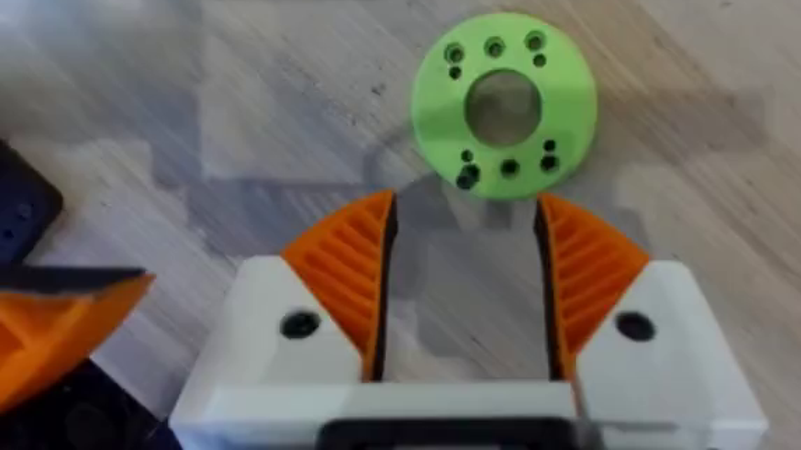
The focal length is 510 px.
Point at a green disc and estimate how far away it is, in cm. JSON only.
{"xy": [501, 42], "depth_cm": 24.3}
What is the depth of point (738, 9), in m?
0.243
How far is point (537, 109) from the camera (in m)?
0.256
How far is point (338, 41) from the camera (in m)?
0.262
